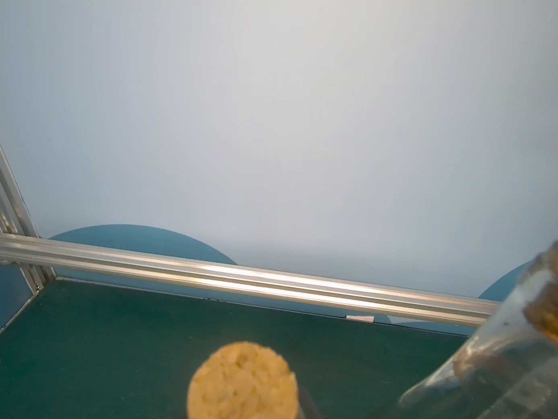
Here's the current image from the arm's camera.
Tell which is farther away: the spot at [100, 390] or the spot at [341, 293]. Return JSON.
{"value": "spot at [341, 293]"}
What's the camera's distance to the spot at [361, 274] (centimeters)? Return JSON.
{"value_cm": 45.4}
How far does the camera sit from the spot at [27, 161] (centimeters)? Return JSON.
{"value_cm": 35.8}
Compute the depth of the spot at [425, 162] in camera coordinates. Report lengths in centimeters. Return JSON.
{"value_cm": 37.0}
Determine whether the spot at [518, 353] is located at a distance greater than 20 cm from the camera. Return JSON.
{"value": false}
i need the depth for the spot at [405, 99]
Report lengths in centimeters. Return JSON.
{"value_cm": 33.7}
